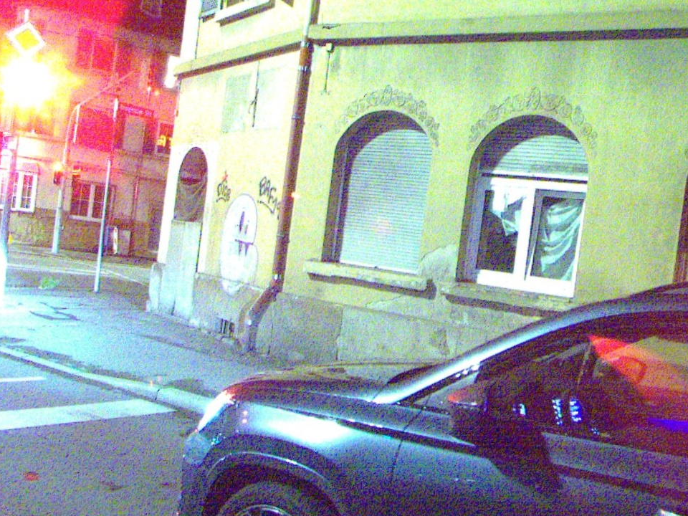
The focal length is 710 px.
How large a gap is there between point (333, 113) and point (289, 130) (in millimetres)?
798

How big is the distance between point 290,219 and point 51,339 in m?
3.33

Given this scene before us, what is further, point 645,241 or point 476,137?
point 476,137

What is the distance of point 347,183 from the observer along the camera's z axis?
344 inches

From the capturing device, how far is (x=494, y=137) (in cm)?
761

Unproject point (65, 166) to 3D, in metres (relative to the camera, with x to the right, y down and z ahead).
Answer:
(-10.63, -3.37, 28.49)

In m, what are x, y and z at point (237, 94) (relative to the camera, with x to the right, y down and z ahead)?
(-1.51, -2.28, 10.50)

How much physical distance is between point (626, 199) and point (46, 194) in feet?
95.1

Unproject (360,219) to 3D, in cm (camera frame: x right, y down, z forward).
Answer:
(22, -45, 864)

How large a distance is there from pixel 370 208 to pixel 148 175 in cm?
2656

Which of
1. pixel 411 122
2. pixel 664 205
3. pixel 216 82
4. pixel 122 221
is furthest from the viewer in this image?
pixel 122 221

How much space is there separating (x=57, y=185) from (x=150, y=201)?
556cm

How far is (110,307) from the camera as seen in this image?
12.9 m

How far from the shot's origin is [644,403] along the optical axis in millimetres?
3325

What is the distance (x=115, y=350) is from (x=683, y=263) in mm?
6551

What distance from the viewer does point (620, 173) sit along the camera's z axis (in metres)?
6.73

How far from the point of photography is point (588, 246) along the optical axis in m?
6.87

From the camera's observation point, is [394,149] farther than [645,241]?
Yes

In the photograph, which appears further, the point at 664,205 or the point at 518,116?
the point at 518,116

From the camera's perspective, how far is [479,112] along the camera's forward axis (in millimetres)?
7586

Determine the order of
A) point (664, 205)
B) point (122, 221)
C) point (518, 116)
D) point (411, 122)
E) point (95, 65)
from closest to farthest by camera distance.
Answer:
point (664, 205) < point (518, 116) < point (411, 122) < point (122, 221) < point (95, 65)

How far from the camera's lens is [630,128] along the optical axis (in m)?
6.69

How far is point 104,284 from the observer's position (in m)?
18.1
